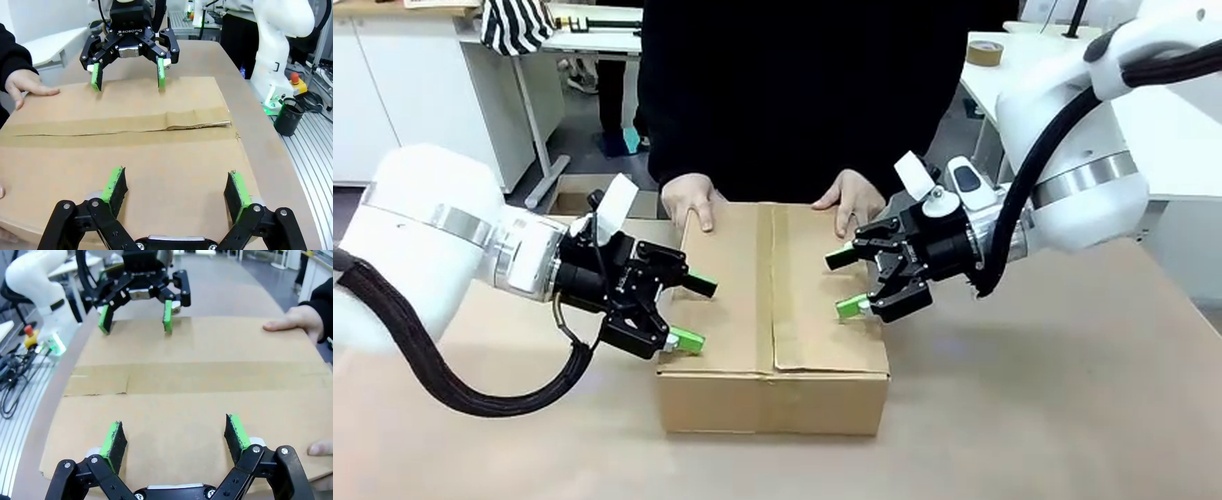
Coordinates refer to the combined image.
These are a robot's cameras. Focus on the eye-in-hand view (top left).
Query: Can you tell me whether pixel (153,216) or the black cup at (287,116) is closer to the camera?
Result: pixel (153,216)
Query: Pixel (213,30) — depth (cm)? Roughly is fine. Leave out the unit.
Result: 133
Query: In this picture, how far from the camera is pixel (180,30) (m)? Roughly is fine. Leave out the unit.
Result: 1.32
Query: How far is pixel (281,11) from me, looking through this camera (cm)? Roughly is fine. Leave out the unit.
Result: 39
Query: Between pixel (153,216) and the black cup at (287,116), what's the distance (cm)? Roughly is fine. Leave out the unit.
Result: 53
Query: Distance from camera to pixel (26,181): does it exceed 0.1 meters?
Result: yes
